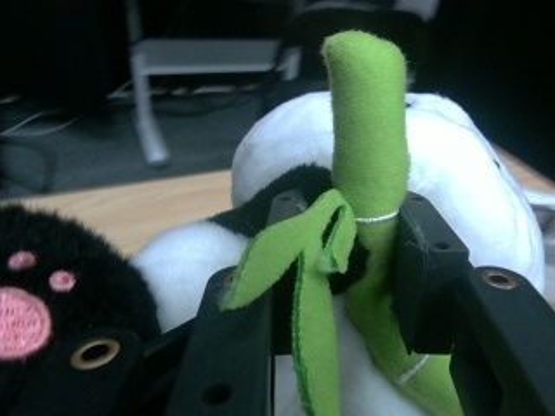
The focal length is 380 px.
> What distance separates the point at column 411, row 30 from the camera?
105 cm
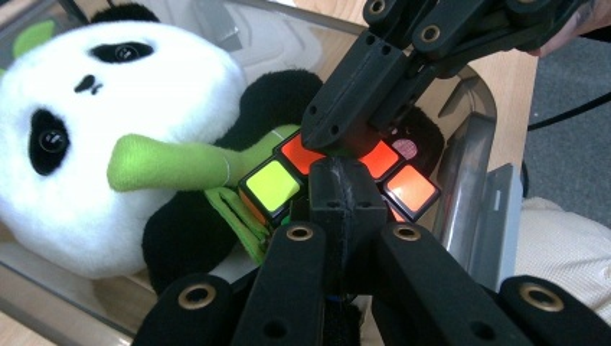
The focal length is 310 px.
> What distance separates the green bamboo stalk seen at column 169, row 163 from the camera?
11 cm
